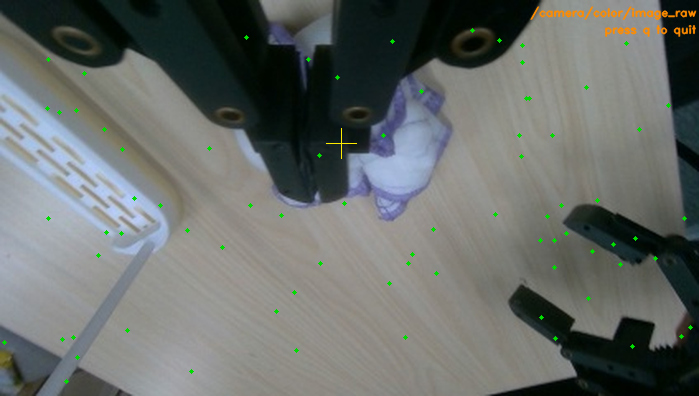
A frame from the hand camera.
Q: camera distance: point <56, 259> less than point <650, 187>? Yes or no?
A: no
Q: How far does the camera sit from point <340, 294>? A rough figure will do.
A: 0.31 m
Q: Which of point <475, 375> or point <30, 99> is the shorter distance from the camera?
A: point <30, 99>
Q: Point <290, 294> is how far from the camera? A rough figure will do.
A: 0.32 m
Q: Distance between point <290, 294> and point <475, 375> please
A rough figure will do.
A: 0.22 m
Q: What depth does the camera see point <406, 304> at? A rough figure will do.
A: 0.31 m
